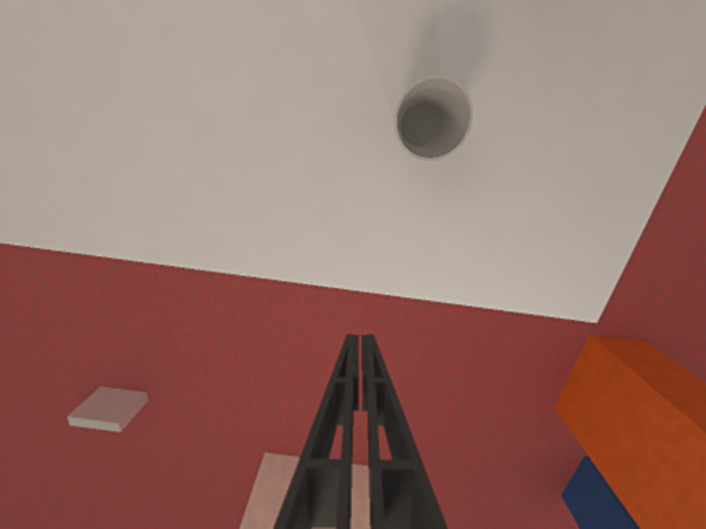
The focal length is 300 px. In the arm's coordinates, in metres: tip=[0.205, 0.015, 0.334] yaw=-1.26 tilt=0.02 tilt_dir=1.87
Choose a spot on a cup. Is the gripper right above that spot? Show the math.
Cup: at (433, 117)
Spot straight below the gripper: (365, 200)
Offset right in the picture ≈ 0.085 m
Offset up in the picture ≈ 0.105 m
Picture right, in the arm's axes = (cos(yaw), sin(yaw)) = (cos(-1.26), sin(-1.26)) = (0.306, -0.952)
Picture up, in the arm's axes = (-sin(yaw), cos(yaw)) = (0.952, 0.306)
Move = offset right × picture right + offset up × picture up = 0.085 × (0.306, -0.952) + 0.105 × (0.952, 0.306) = (0.126, -0.049) m
New position = tip + move = (0.205, 0.015) + (0.126, -0.049) = (0.331, -0.034) m
Length of the move = √(0.126² + (-0.049)²) = 0.135 m
Lined up (within 0.02 m)? 0.135 ≥ 0.02, so no
